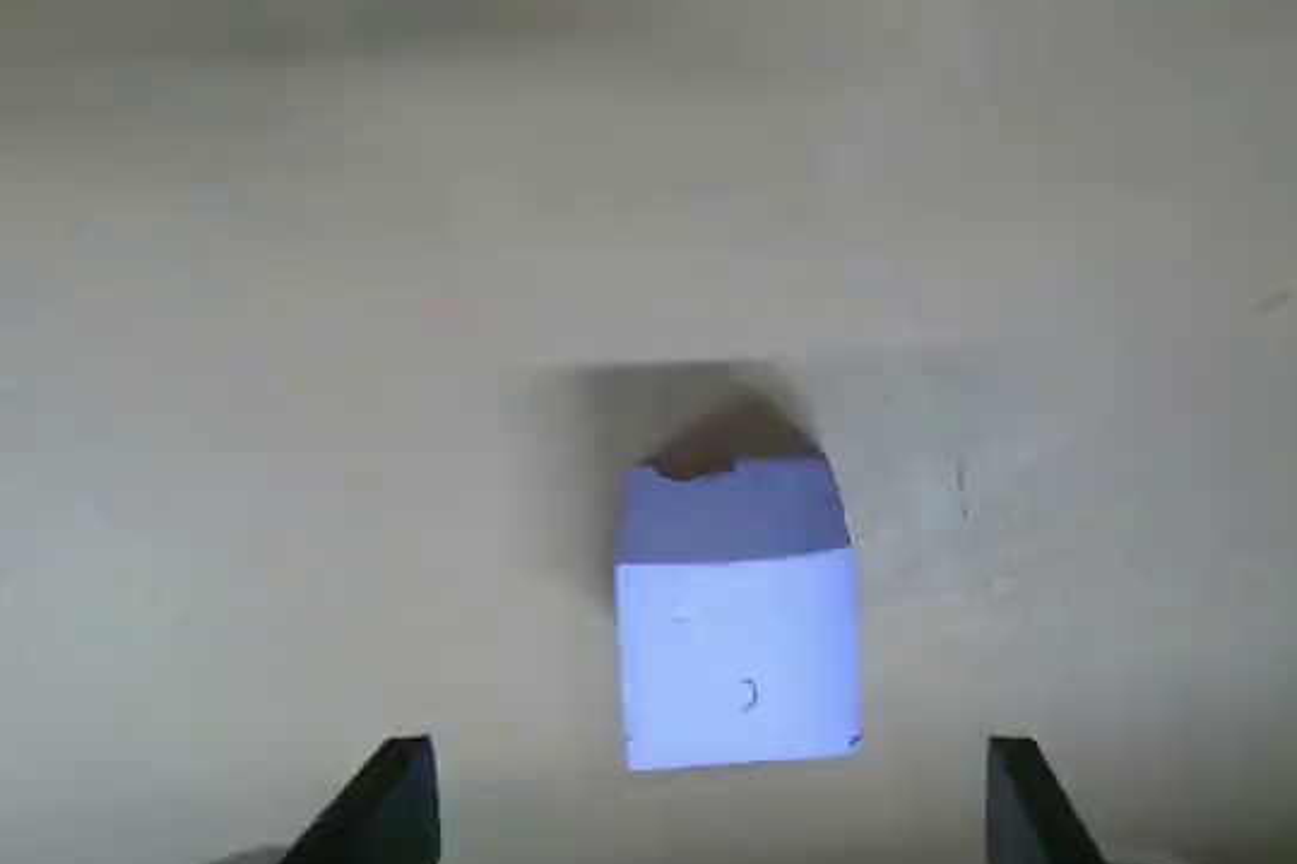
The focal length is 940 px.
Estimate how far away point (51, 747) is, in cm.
28.4
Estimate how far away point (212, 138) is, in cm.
23.3
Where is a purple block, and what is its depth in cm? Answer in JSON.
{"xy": [737, 617], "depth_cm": 21.8}
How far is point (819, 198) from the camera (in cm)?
25.2
